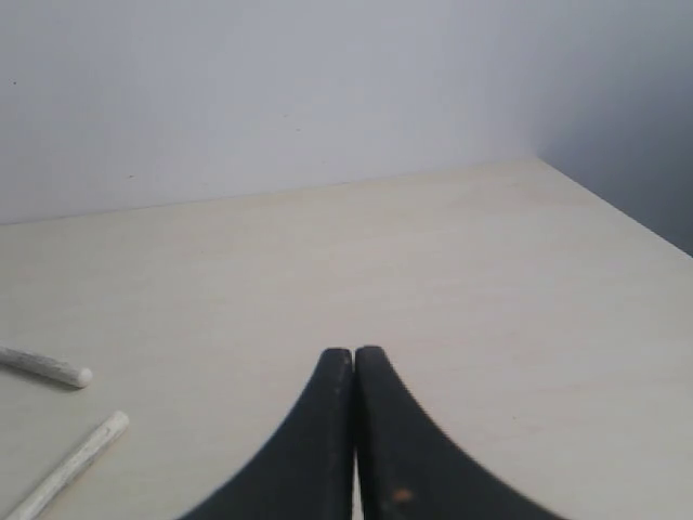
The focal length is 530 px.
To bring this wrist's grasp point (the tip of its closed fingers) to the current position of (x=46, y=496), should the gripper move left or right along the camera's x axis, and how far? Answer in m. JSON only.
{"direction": "left", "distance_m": 0.177}

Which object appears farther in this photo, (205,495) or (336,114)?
(336,114)

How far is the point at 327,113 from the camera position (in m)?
0.650

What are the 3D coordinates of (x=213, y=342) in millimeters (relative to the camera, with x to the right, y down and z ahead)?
(-107, 85, 435)

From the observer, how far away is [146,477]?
329 millimetres

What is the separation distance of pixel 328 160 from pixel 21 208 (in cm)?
37.3

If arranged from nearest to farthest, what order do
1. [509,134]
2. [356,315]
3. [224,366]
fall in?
[224,366], [356,315], [509,134]

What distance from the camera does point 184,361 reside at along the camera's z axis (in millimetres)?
418

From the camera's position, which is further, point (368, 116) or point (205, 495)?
point (368, 116)

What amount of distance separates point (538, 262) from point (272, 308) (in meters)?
0.256

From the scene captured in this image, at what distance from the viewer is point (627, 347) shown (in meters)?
0.406

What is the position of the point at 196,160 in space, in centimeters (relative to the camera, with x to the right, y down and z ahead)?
(-18.1, -9.5, 65.1)

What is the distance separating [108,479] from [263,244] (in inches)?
11.28

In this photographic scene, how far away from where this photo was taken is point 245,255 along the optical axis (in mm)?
554

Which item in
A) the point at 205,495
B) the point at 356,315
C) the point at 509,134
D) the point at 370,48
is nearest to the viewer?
the point at 205,495

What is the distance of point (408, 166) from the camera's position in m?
0.709

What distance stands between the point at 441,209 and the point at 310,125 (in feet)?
0.623

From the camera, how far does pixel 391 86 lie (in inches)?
25.53

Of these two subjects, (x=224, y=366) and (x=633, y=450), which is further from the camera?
(x=224, y=366)

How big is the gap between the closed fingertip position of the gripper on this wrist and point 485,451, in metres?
0.250

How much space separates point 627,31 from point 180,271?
60.6 cm

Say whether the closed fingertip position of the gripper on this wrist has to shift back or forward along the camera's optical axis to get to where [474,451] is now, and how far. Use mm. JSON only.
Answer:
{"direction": "forward", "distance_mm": 214}

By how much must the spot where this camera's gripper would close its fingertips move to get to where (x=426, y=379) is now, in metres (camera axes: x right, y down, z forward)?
(0.057, 0.069, 0.268)

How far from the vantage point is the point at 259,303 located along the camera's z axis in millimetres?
478

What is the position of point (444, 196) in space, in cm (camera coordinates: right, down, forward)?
(12.2, -5.1, 65.3)

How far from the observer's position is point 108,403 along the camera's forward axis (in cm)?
38.3

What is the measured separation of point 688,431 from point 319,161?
47.7 centimetres
